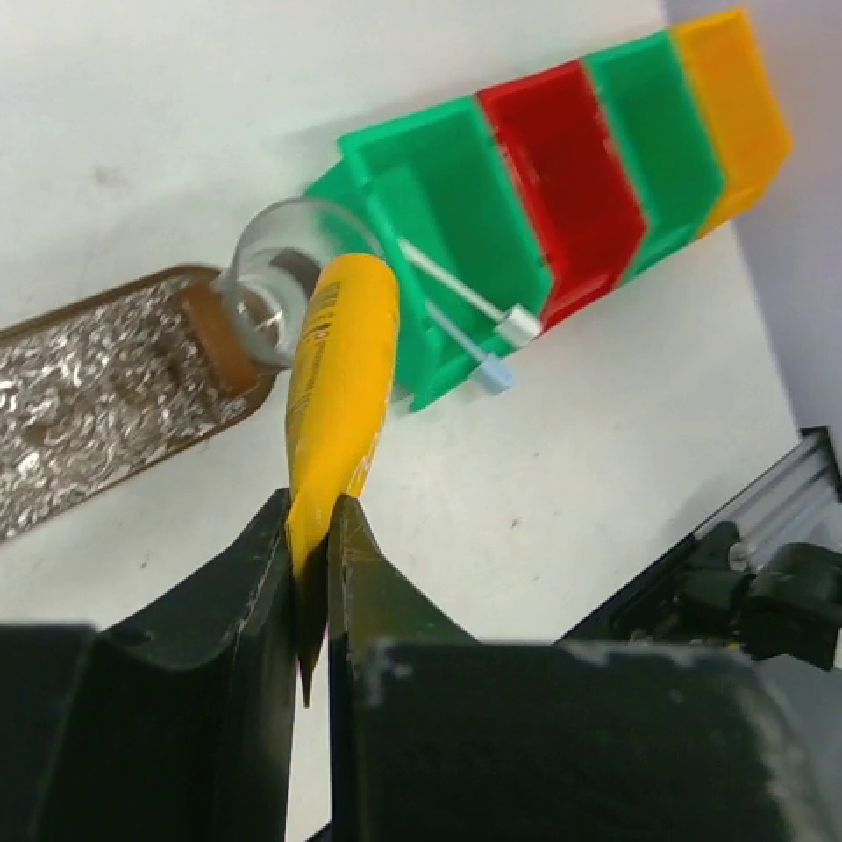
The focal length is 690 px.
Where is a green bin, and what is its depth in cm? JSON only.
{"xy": [662, 139], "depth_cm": 60.4}
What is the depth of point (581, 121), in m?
0.532
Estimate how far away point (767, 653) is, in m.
0.557
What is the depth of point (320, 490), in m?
0.134
